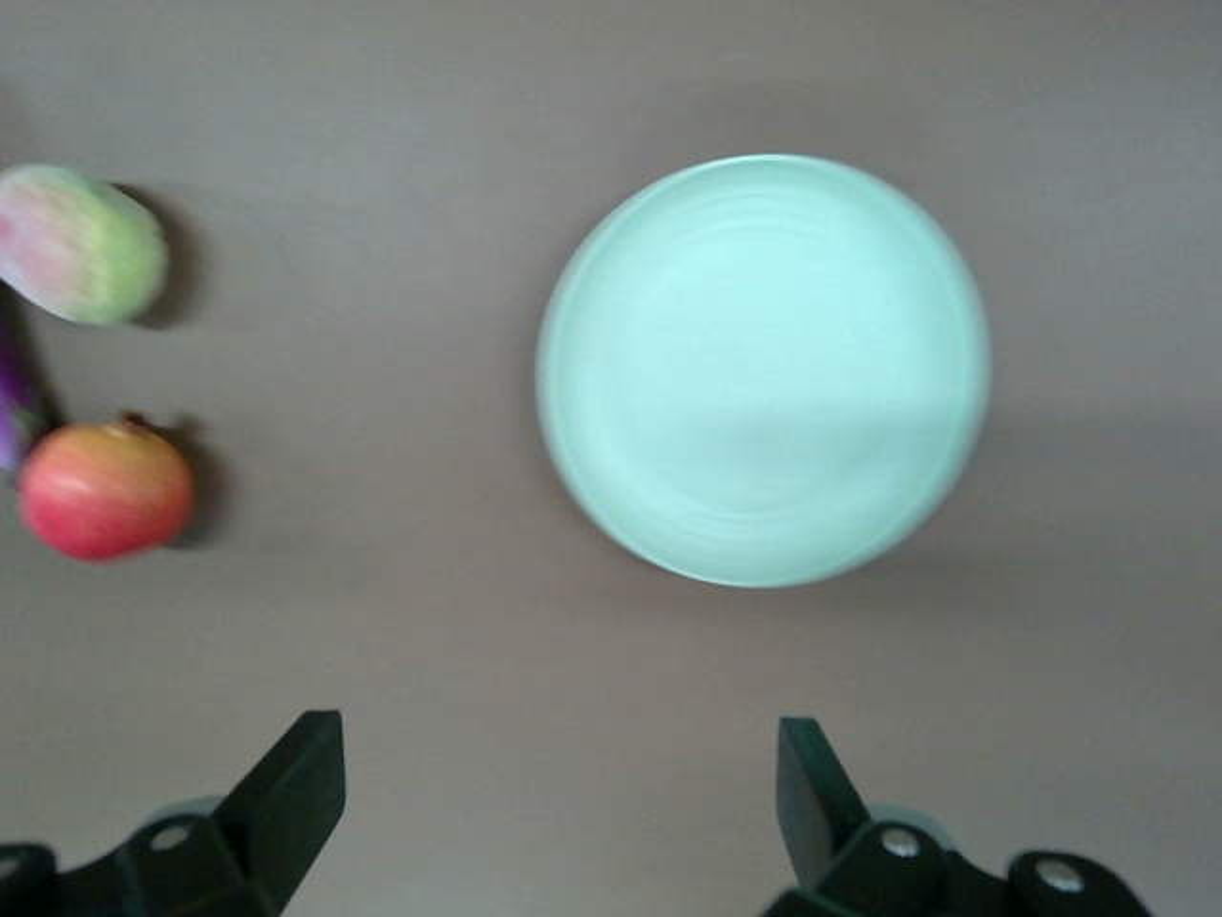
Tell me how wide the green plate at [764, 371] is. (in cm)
24.7cm.
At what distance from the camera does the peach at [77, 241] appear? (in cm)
35.7cm.
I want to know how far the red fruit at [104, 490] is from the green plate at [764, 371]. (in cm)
35.6cm.
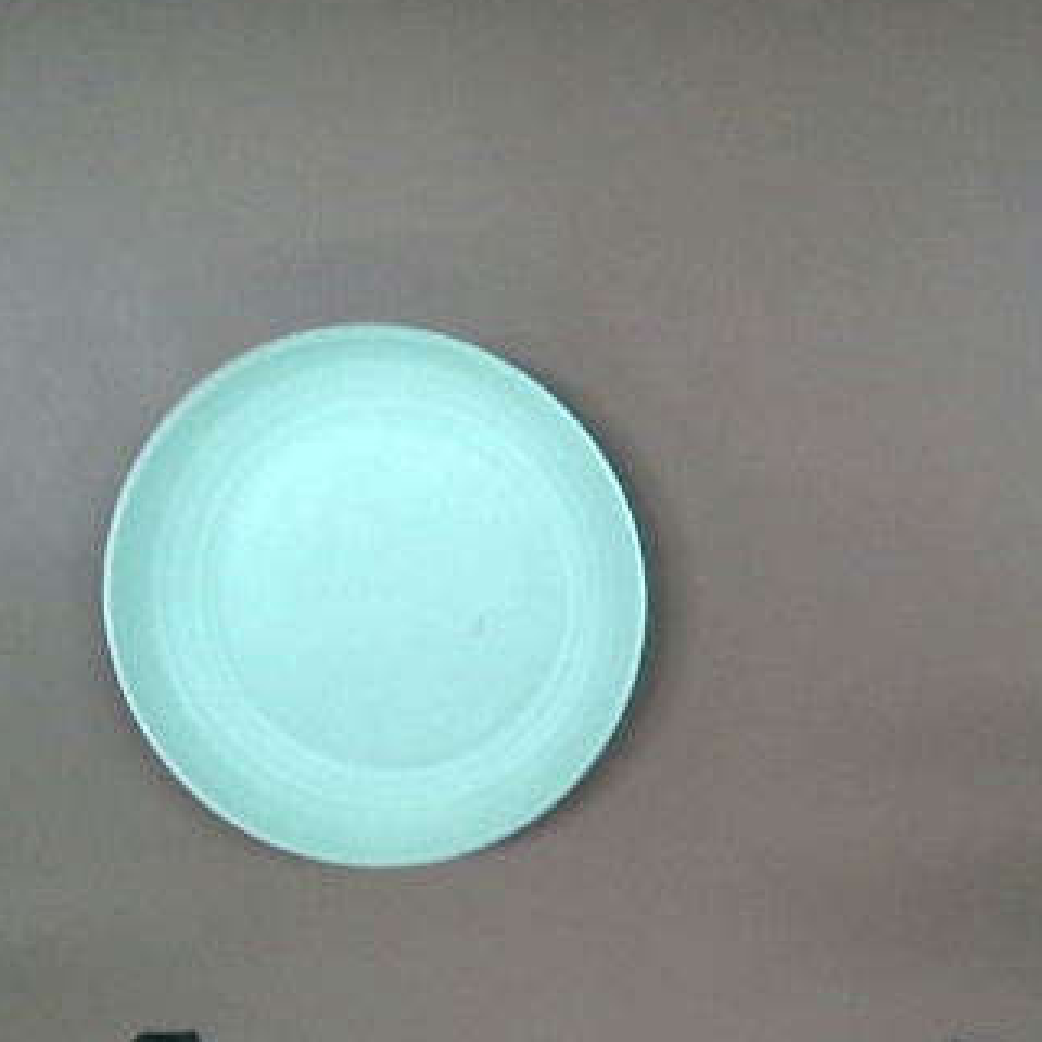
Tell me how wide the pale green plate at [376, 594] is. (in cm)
22.8cm.
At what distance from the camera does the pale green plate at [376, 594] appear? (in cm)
54.5cm.
